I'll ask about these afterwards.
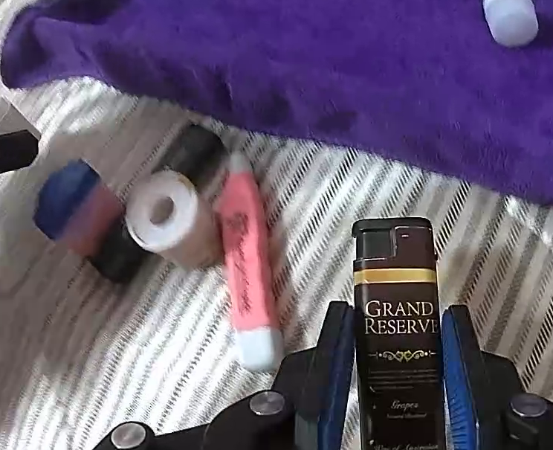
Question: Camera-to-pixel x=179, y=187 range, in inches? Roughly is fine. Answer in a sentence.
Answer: Pixel x=179, y=187 appears at a camera distance of 7 inches.

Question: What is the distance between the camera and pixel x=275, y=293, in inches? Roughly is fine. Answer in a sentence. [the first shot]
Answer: Pixel x=275, y=293 sits 7 inches from the camera.

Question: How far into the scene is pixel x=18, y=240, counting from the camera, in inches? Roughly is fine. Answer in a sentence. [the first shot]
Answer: Relative to the camera, pixel x=18, y=240 sits at a depth of 9 inches.

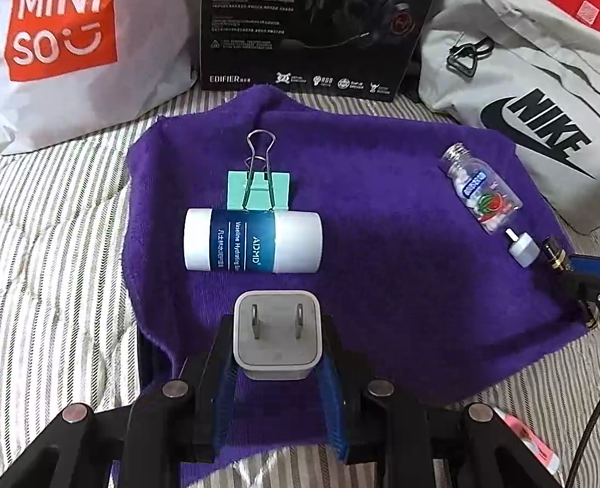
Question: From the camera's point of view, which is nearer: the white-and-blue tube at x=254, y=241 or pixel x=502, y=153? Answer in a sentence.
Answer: The nearer to the camera, of the white-and-blue tube at x=254, y=241 and pixel x=502, y=153, is the white-and-blue tube at x=254, y=241.

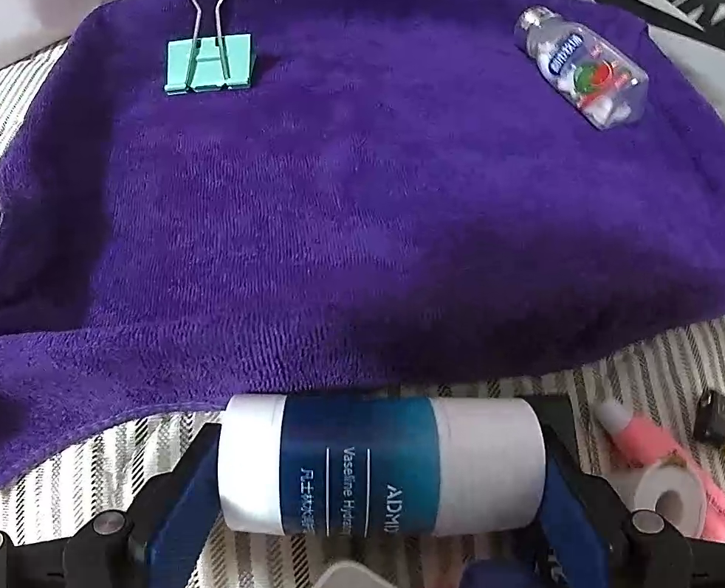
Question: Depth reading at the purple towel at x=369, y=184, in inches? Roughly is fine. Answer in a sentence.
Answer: In this image, the depth of the purple towel at x=369, y=184 is roughly 7 inches.

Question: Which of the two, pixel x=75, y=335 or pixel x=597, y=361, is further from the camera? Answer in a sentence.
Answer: Between pixel x=75, y=335 and pixel x=597, y=361, the one lying at greater depth is pixel x=597, y=361.

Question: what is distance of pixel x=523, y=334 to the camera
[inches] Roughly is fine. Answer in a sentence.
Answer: Pixel x=523, y=334 has a depth from the camera of 5 inches.

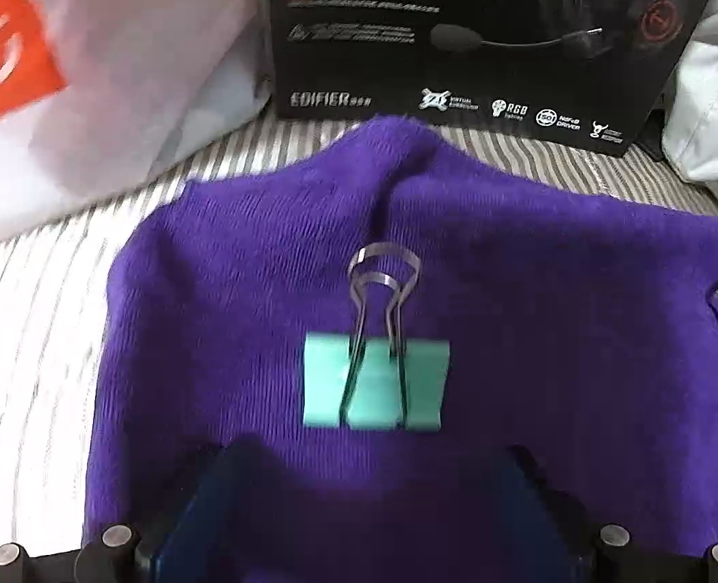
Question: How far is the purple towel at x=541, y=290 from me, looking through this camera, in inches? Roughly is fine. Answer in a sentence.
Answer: The z-distance from the camera to the purple towel at x=541, y=290 is 6 inches.

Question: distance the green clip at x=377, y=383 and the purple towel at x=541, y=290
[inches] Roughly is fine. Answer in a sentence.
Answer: In the real scene, the green clip at x=377, y=383 and the purple towel at x=541, y=290 are separated by 3 inches, point to point.

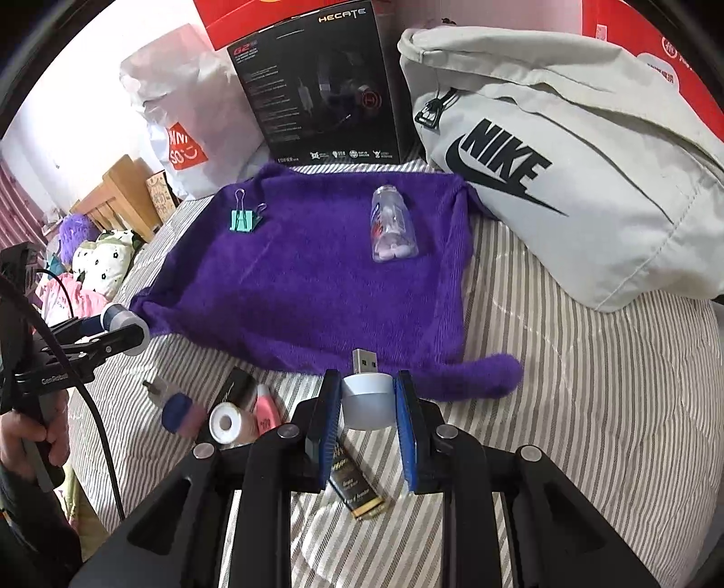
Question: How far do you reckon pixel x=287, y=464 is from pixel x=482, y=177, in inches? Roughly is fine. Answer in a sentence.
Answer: From pixel x=287, y=464 to pixel x=482, y=177 it is 10 inches.

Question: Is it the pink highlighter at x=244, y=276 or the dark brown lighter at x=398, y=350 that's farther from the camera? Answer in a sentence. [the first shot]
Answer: Of the pink highlighter at x=244, y=276 and the dark brown lighter at x=398, y=350, the camera is farther from the pink highlighter.

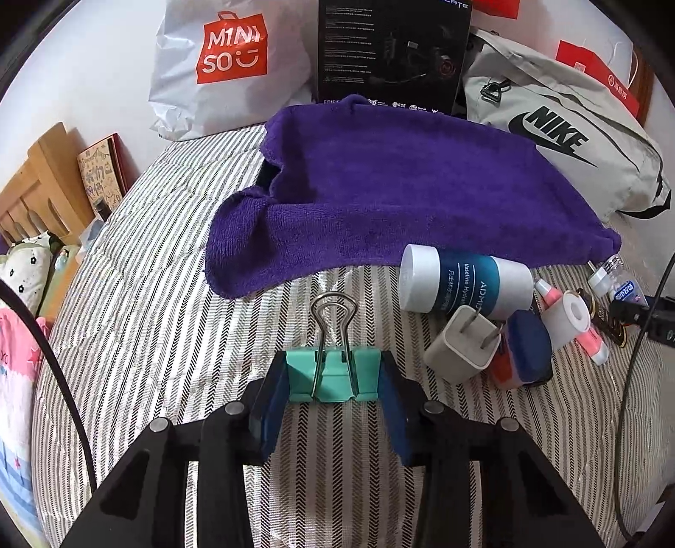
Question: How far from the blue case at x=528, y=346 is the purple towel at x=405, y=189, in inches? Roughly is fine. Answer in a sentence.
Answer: The distance from the purple towel at x=405, y=189 to the blue case at x=528, y=346 is 6 inches.

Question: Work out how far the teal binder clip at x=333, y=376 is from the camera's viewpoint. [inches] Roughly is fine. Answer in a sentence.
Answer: From the lens, the teal binder clip at x=333, y=376 is about 4 inches away.

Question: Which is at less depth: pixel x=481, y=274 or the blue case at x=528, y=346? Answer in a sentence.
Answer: In the depth comparison of pixel x=481, y=274 and the blue case at x=528, y=346, the closer one is the blue case at x=528, y=346.

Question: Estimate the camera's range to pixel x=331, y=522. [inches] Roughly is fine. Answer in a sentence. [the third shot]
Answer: The distance between the lens and pixel x=331, y=522 is 4 inches.

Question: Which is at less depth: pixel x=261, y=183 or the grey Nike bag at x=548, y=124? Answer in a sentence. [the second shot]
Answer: Between pixel x=261, y=183 and the grey Nike bag at x=548, y=124, the one that comes first in depth is pixel x=261, y=183.

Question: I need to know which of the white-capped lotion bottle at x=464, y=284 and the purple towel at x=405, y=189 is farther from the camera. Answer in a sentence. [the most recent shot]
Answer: Given the white-capped lotion bottle at x=464, y=284 and the purple towel at x=405, y=189, the farther one from the lens is the purple towel.

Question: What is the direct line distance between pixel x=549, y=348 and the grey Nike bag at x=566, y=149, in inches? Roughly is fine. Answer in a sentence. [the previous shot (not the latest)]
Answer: The distance separating pixel x=549, y=348 and the grey Nike bag at x=566, y=149 is roughly 6 inches.

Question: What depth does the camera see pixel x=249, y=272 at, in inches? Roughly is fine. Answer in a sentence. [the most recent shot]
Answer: Seen from the camera, pixel x=249, y=272 lies at a depth of 5 inches.

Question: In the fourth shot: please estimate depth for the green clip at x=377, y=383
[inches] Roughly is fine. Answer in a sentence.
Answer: The green clip at x=377, y=383 appears at a camera distance of 5 inches.

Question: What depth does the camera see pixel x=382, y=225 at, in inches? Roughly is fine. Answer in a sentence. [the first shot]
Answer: Looking through the camera, pixel x=382, y=225 is about 5 inches away.

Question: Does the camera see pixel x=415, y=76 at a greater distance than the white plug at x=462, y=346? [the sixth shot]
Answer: yes

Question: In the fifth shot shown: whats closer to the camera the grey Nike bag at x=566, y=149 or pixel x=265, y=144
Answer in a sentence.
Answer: Depth-wise, of the grey Nike bag at x=566, y=149 and pixel x=265, y=144, the nearer is the grey Nike bag at x=566, y=149.

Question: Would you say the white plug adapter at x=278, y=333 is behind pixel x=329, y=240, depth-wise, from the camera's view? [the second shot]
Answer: no

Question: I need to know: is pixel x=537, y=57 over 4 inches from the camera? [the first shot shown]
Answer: yes

